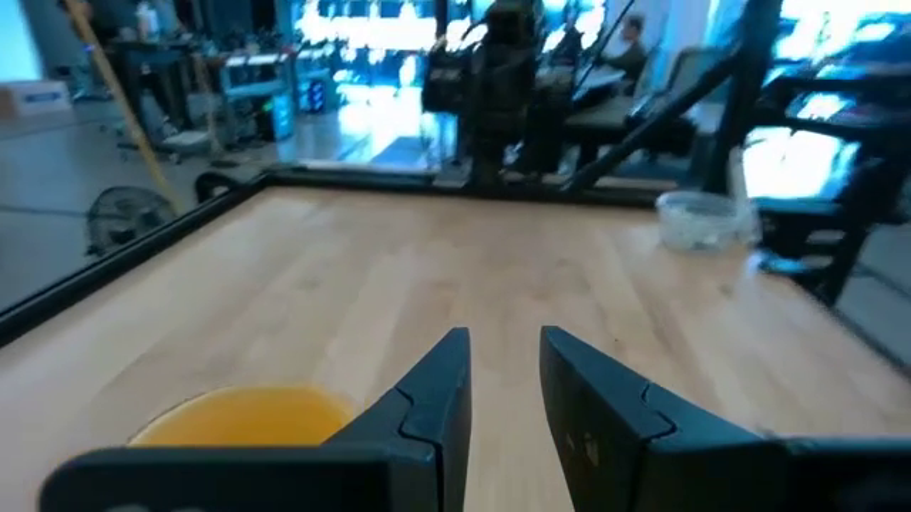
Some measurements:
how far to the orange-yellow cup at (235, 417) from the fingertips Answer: 0.130 m
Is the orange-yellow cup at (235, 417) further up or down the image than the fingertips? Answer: down
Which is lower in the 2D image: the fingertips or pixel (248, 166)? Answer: the fingertips
